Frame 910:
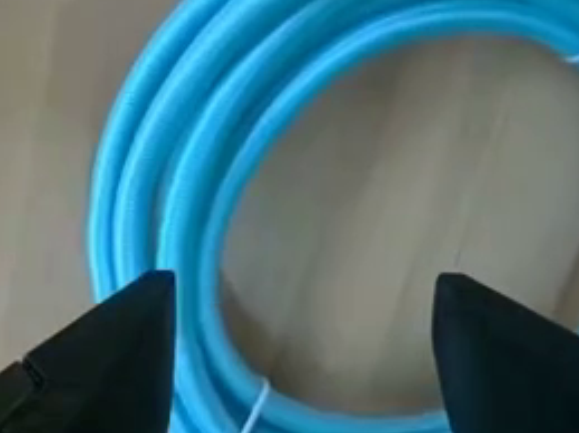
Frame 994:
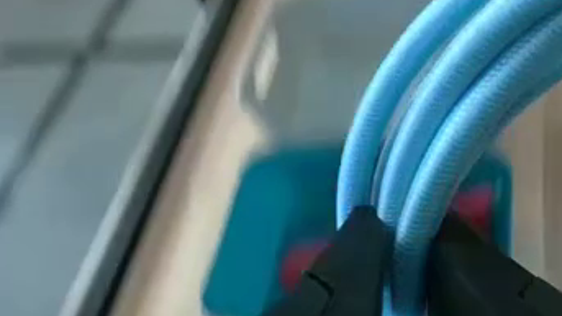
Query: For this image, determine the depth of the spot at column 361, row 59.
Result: 51.9 centimeters
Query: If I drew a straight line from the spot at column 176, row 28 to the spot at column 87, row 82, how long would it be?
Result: 42.6 centimeters
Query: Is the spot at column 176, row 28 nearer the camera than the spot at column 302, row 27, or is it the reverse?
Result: The spot at column 302, row 27
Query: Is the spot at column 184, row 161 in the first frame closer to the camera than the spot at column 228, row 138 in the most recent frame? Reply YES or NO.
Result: YES
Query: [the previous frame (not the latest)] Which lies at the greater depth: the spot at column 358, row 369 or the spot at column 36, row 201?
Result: The spot at column 358, row 369
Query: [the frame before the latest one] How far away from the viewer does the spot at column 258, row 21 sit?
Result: 12.6 centimeters
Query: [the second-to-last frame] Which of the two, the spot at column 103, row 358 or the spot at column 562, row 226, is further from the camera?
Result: The spot at column 562, row 226
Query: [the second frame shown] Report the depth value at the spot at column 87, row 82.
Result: 232.6 centimeters
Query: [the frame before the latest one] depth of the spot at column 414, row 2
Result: 13.4 centimeters
